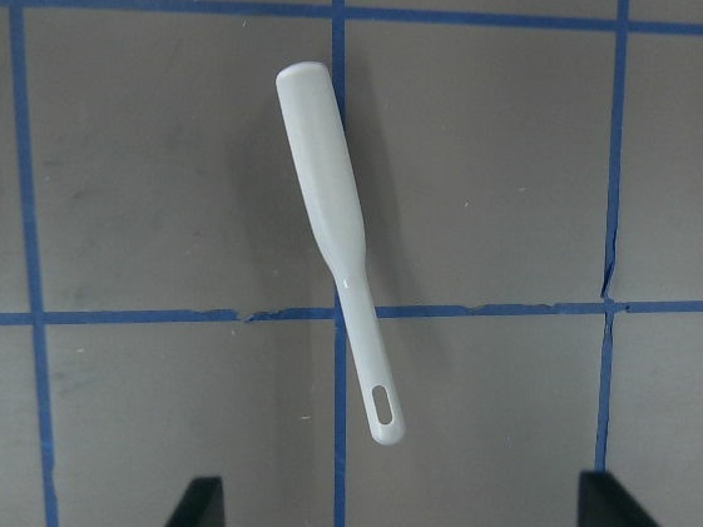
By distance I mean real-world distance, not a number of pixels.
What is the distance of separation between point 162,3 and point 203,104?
7.9cm

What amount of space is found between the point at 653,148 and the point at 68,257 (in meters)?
0.492

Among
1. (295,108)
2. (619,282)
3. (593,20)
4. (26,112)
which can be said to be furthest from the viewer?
(619,282)

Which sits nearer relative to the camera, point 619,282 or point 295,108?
point 295,108

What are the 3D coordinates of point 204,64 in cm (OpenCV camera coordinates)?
(-11.3, -15.3, 44.9)

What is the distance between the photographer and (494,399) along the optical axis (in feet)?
1.671

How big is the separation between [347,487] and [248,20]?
39.4cm

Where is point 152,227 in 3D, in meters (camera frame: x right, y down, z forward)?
(-0.157, -0.029, 0.460)

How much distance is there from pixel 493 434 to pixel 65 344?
36.9 centimetres

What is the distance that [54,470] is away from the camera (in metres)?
0.475

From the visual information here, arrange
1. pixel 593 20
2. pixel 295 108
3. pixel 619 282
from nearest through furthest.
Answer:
pixel 295 108 → pixel 593 20 → pixel 619 282

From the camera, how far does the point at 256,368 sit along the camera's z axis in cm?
48.3

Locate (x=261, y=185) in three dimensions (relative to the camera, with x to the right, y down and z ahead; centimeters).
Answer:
(-7.2, -6.2, 46.5)

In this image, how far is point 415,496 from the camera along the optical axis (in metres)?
0.512

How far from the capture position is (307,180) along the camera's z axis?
16.37 inches

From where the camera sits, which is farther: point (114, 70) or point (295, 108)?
point (114, 70)

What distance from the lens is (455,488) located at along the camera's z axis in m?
0.515

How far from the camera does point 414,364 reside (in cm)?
49.8

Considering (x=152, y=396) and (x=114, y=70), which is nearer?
(x=114, y=70)

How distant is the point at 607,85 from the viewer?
48.4 centimetres

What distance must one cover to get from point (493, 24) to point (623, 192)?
0.593 feet

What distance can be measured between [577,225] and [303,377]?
0.878 feet

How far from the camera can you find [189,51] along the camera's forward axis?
17.59 inches
